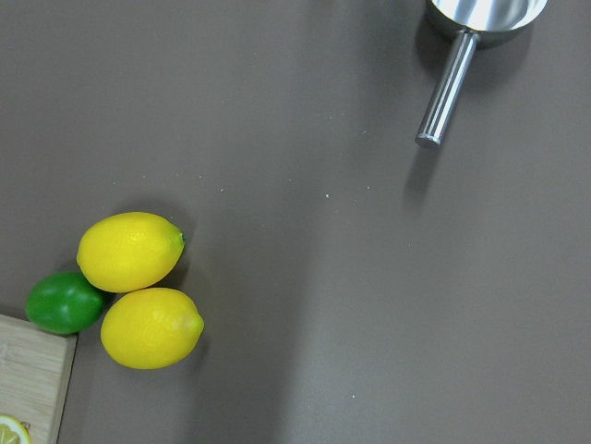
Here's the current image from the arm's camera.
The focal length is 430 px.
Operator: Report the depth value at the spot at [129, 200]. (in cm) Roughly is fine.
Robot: 41 cm
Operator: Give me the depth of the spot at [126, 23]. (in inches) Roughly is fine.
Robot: 16 in
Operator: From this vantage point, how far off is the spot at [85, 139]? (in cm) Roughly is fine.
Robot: 42 cm
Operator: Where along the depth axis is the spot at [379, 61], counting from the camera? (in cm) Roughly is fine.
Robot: 38 cm
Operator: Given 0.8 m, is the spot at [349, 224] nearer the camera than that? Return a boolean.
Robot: true
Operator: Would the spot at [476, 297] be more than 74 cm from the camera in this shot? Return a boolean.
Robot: false
